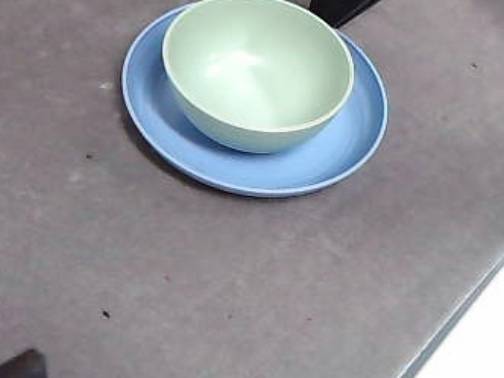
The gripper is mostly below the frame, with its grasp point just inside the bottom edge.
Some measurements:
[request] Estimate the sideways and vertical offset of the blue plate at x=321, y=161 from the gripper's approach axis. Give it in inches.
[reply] Move 0.4 inches right and 3.2 inches down.
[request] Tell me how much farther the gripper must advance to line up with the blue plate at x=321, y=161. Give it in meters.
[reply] Approximately 0.383 meters.
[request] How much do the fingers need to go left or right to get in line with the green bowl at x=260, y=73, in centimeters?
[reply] 3.6 centimeters left or so.
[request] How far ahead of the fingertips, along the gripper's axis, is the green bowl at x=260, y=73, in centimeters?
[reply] 44.1 centimeters in the pointing direction.
